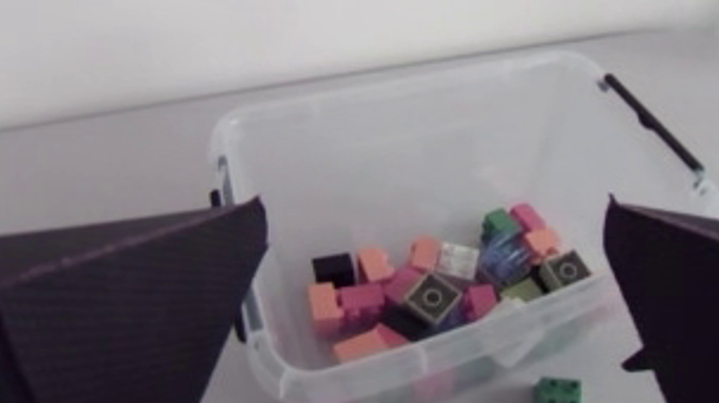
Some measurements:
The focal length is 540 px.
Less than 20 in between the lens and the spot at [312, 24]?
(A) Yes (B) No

B

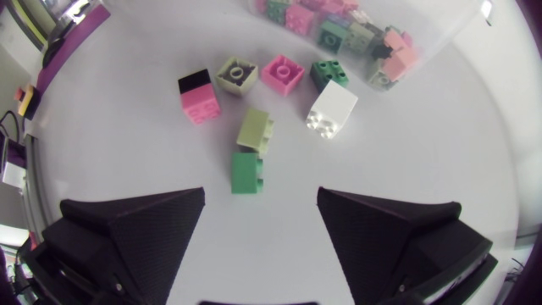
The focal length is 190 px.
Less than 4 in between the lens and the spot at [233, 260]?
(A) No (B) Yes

A

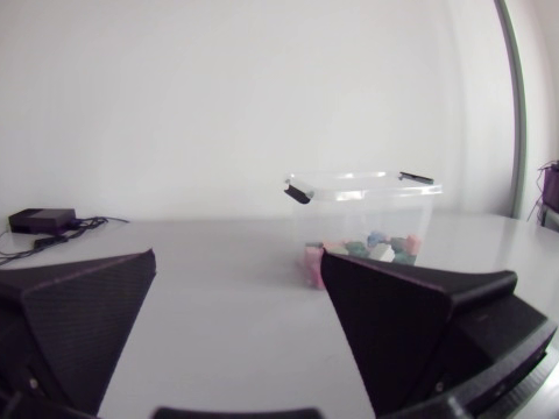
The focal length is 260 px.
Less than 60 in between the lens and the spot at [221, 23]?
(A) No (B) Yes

B

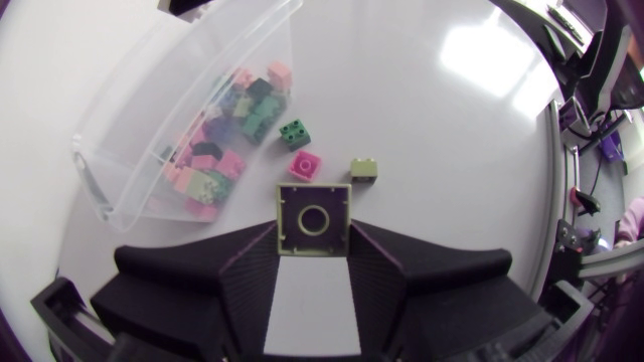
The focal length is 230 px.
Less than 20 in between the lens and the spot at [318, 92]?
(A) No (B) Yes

B

